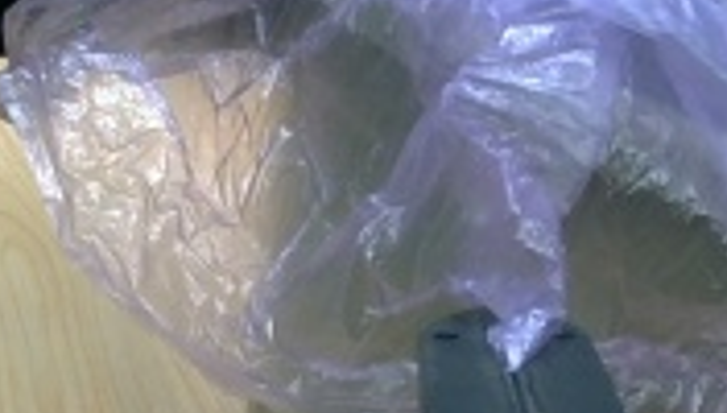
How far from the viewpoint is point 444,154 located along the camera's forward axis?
4.22 inches

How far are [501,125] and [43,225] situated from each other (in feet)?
1.08

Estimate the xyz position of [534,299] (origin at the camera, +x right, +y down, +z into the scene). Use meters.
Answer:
(0.019, 0.011, 0.100)

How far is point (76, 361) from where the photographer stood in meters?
0.33

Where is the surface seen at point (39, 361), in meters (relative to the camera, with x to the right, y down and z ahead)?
(-0.117, 0.057, 0.328)

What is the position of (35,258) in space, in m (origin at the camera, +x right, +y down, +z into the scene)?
(-0.134, 0.022, 0.377)

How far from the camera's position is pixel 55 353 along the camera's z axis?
0.33 meters

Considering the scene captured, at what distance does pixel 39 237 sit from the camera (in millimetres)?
389

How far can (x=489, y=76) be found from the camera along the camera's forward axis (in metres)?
0.11

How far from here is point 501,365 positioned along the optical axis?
9.2cm

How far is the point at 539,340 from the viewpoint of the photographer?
0.313 feet

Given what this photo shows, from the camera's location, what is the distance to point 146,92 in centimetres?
14.0

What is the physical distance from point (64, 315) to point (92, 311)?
0.01 metres

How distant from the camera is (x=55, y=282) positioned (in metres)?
0.37
